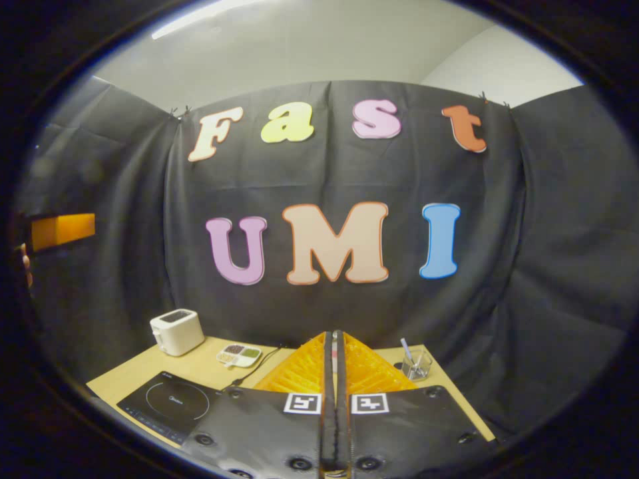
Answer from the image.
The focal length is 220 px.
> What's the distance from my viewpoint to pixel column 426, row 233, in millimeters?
roughly 720 millimeters
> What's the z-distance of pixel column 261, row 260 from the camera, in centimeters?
roughly 79.5 centimeters
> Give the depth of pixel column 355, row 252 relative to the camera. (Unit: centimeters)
roughly 75.7 centimeters
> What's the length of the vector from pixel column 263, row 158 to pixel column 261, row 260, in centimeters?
roughly 44.2 centimeters
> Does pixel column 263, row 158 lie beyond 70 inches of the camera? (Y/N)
N
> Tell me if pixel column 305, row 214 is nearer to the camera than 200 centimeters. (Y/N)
Y
